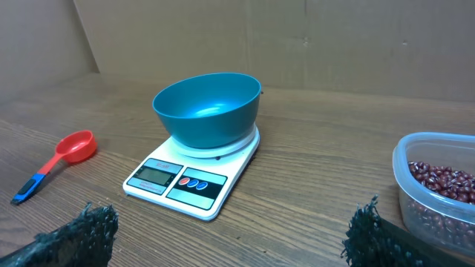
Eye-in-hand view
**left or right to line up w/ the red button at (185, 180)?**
My answer: left.

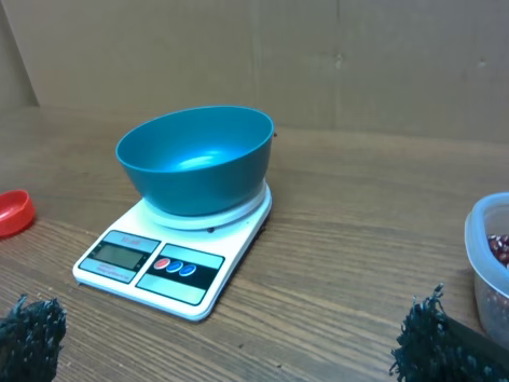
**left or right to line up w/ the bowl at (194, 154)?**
My answer: left.

